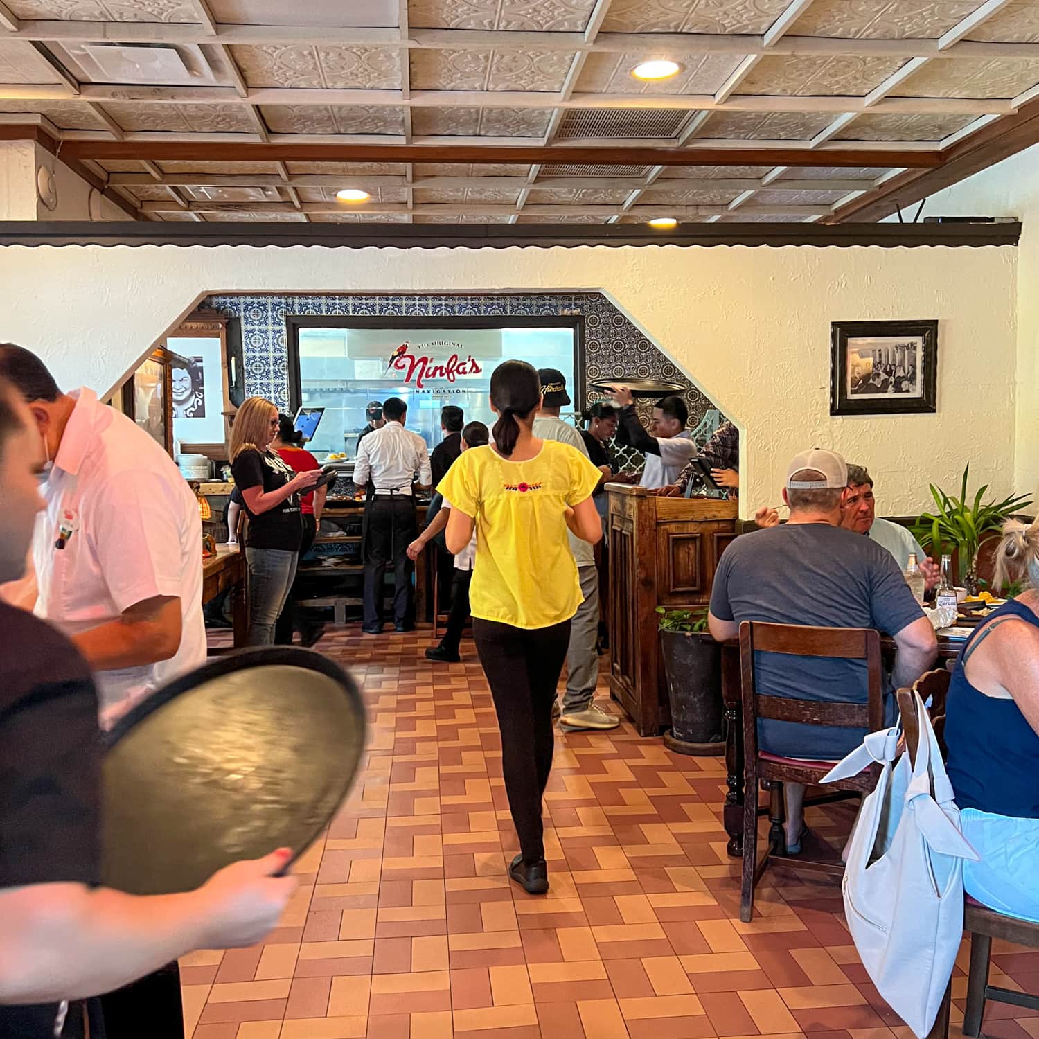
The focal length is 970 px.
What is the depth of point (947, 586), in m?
3.432
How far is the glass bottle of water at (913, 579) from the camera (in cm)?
374.2
